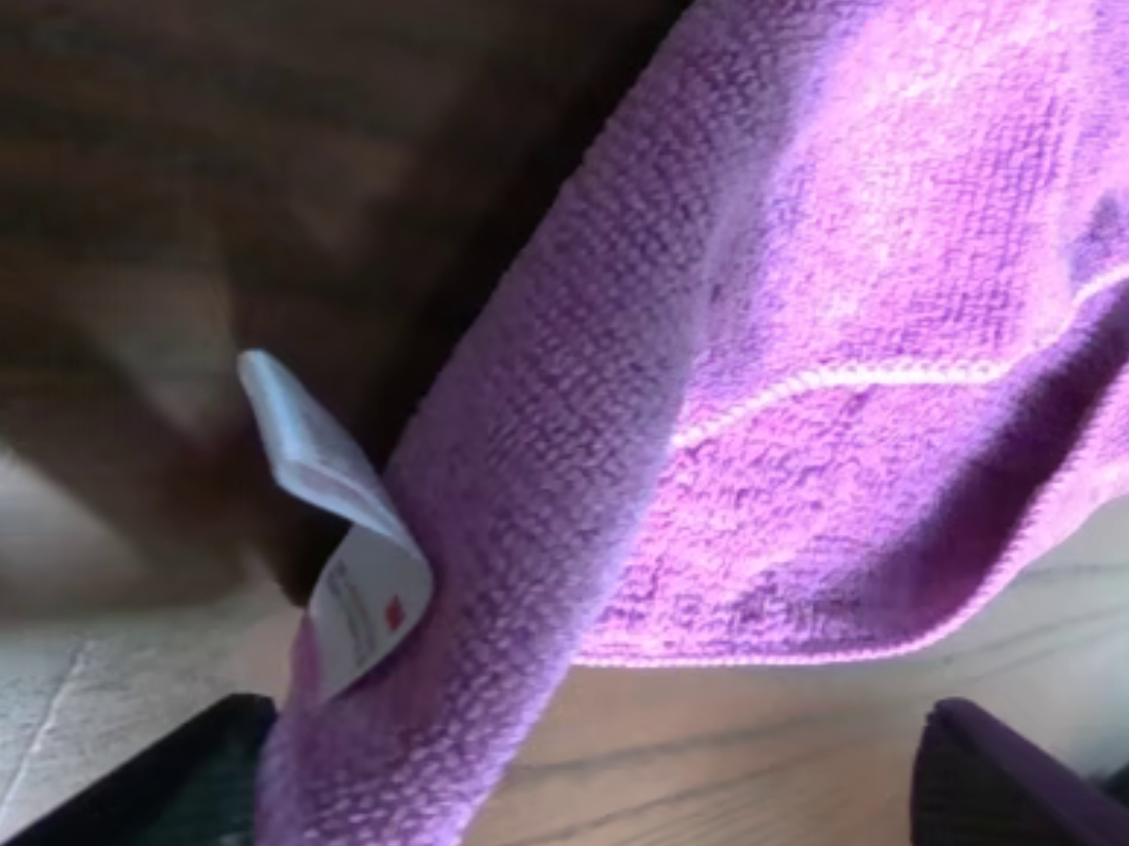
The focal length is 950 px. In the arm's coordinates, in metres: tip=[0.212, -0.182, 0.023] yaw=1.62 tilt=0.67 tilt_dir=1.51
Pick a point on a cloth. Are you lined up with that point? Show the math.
Cloth: at (870, 323)
Where the gripper would land if lowered straight down: (407, 563)
Error right in the picture: about 0.064 m
Error up in the picture: about 0.021 m
Picture right, in the arm's axes = (cos(yaw), sin(yaw)) = (cos(1.62), sin(1.62)) = (-0.049, 0.999)
Picture up, in the arm's axes = (-sin(yaw), cos(yaw)) = (-0.999, -0.049)
Move = error right * picture right + error up * picture up = 0.064 * (-0.049, 0.999) + 0.021 * (-0.999, -0.049) = (-0.024, 0.063) m
Target = tip + move = (0.212, -0.182) + (-0.024, 0.063) = (0.188, -0.119) m
Distance to move = sqrt((-0.024)^2 + 0.063^2) = 0.067 m
Lined up (within 0.02 m)? 0.067 >= 0.02, so no
